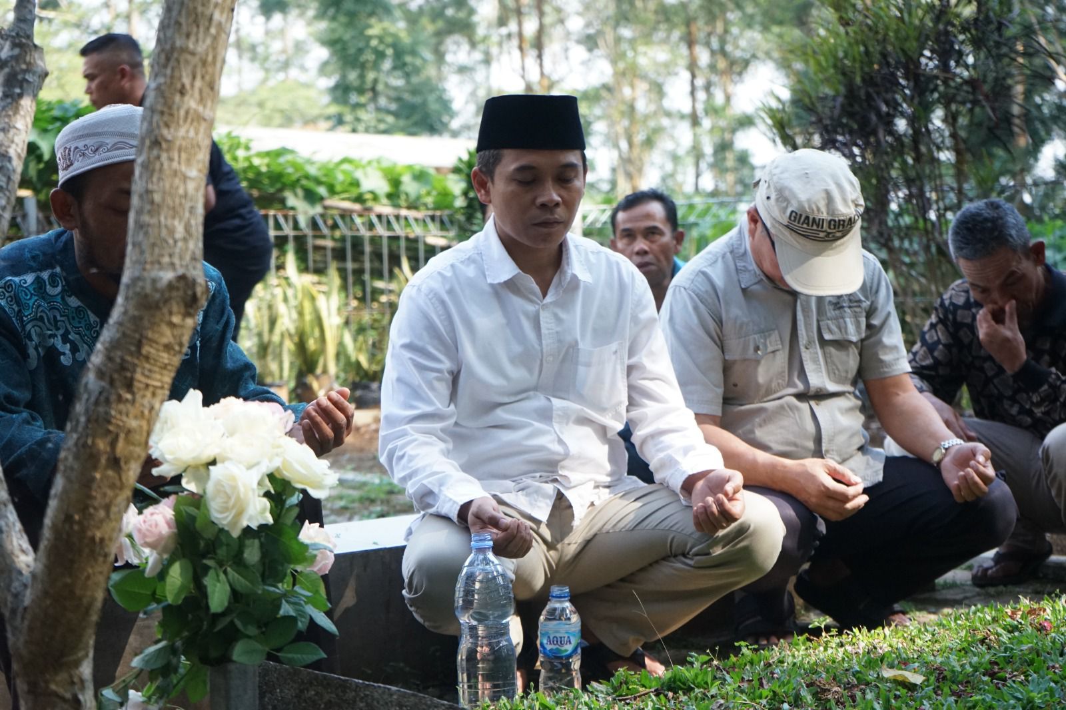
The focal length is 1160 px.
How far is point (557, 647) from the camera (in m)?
3.414
